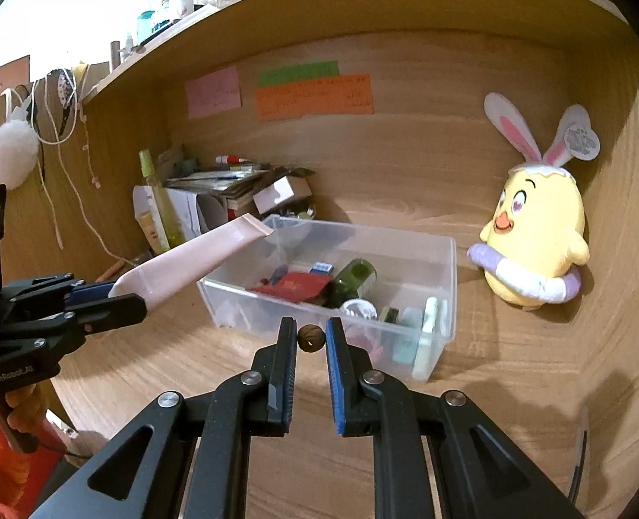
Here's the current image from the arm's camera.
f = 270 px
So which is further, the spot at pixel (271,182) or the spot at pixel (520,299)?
spot at pixel (271,182)
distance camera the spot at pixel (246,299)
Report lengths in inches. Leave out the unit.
9.8
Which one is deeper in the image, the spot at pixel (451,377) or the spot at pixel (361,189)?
spot at pixel (361,189)
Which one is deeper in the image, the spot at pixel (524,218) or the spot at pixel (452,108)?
spot at pixel (452,108)
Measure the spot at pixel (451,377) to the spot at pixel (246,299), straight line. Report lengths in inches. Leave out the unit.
8.5
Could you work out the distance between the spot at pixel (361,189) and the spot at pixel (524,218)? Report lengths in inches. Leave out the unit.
10.4
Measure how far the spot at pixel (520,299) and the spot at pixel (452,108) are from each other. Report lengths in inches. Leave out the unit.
10.6
